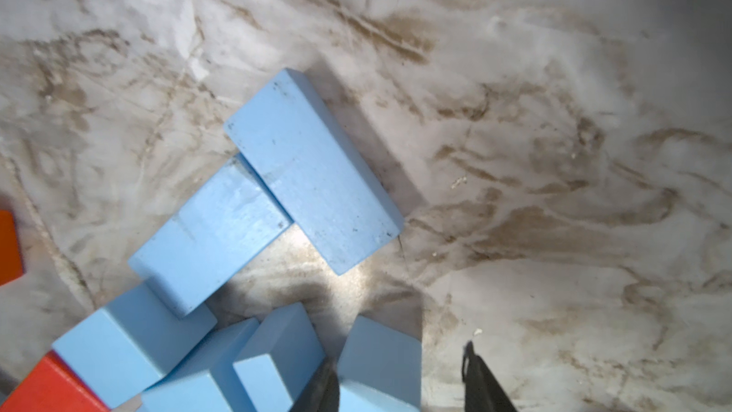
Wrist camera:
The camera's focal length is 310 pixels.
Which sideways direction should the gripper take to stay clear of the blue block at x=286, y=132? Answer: Right
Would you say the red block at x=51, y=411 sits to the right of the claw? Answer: Nope
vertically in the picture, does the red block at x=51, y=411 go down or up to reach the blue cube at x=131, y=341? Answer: Up
